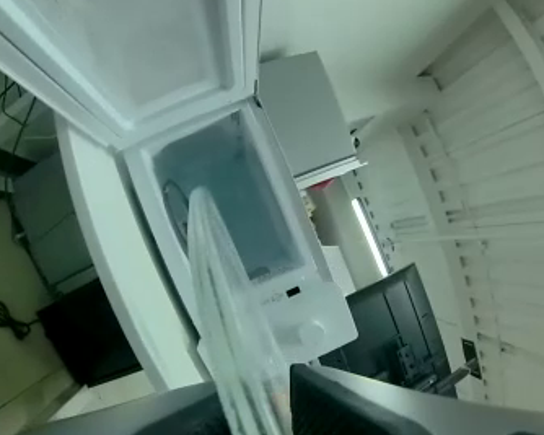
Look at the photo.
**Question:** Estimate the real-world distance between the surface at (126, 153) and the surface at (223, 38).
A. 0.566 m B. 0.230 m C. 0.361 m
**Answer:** B

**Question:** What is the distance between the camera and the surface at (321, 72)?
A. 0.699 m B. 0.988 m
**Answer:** B

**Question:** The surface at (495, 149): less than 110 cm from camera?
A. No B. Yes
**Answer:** A

